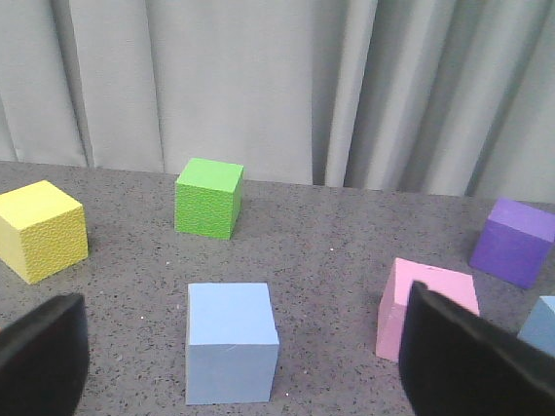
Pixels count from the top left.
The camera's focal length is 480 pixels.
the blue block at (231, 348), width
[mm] About 60 millimetres.
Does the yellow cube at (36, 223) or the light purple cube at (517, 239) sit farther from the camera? Looks like the light purple cube.
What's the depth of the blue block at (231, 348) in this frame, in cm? Around 31 centimetres.
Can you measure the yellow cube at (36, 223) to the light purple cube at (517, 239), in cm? Best guess: 44 centimetres.
